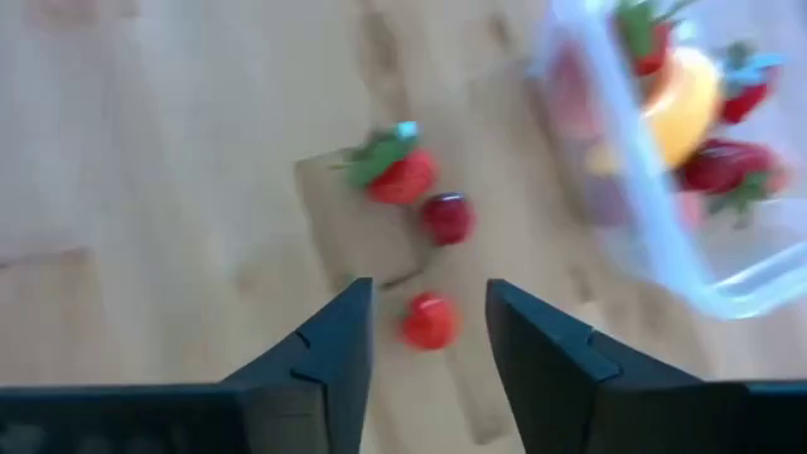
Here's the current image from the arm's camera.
Q: How wide is the dark red cherry @ (448, 218), for grasping purposes?
A: about 0.023m
Q: Estimate the camera's range to the dark red cherry @ (448, 218).
A: about 0.187m
Q: What is the distance between the strawberry @ (401, 174) and the small red berry @ (429, 320), measured point to point?
A: about 0.068m
